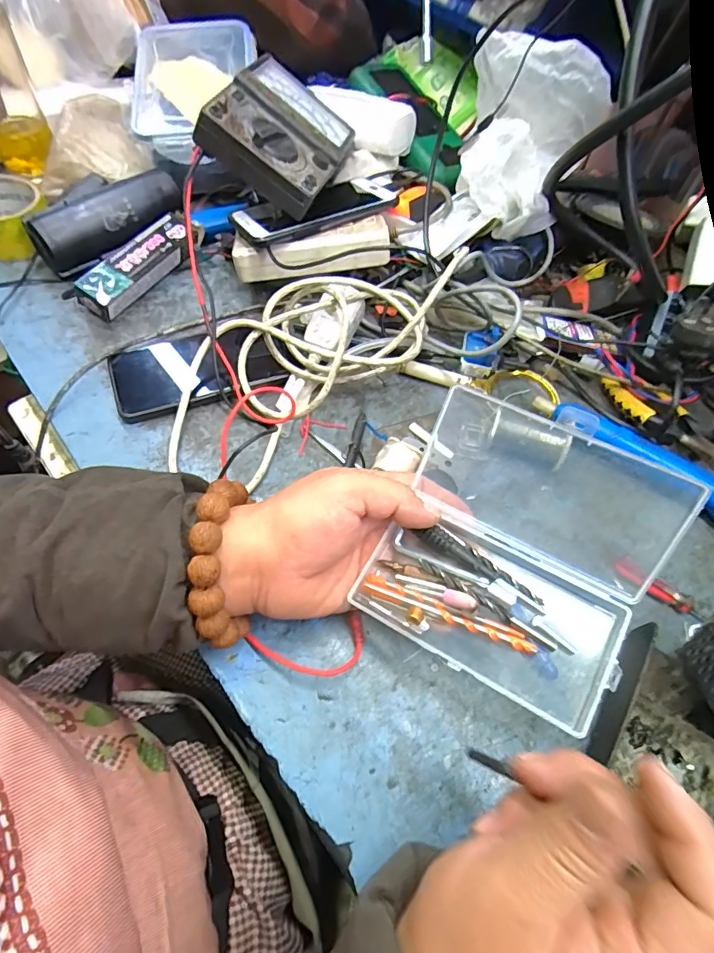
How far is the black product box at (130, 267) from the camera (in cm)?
49.1
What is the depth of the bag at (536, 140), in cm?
44.4
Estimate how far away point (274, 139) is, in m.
0.446
